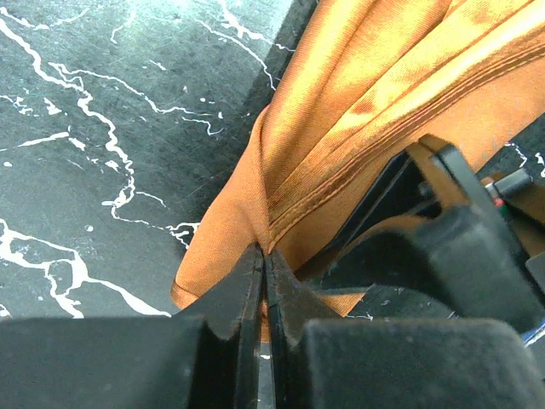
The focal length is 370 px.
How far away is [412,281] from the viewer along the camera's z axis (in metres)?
0.09

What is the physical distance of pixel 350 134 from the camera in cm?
14.9

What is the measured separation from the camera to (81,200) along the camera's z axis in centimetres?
15.4

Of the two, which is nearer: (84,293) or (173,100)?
(173,100)

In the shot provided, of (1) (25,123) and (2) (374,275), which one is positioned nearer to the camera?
(2) (374,275)

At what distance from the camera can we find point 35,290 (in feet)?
0.55

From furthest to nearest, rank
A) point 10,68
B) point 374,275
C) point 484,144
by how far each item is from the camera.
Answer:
point 484,144 → point 10,68 → point 374,275

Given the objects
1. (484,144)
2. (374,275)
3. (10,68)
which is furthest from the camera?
(484,144)

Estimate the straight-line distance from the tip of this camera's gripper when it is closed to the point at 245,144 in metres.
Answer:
0.05

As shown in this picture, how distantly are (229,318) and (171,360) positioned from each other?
4.7 cm

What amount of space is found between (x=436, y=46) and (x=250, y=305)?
128 mm

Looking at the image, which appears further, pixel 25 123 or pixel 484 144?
pixel 484 144

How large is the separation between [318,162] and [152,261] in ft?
0.29

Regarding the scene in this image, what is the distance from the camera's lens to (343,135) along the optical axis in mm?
149

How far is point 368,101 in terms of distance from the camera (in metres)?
0.15

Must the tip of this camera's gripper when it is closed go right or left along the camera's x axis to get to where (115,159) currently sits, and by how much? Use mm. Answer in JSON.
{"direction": "left", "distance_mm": 60}

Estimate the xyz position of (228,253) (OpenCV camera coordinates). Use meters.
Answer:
(-0.018, 0.020, 0.151)

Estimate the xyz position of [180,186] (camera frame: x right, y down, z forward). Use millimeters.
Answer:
(-40, -8, 160)

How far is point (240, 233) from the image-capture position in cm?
14.3

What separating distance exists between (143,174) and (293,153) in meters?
0.06

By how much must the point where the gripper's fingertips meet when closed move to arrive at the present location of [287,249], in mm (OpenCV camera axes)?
(10, 0, 8)

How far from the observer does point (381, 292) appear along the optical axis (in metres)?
0.21

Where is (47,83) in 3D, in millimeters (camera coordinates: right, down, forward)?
(-82, -44, 133)

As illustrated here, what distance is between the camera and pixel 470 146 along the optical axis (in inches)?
6.58

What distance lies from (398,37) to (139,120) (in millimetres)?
109

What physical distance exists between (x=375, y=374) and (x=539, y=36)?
0.590ft

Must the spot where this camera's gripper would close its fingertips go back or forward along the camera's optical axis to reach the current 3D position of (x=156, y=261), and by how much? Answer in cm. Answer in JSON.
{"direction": "forward", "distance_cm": 2.4}
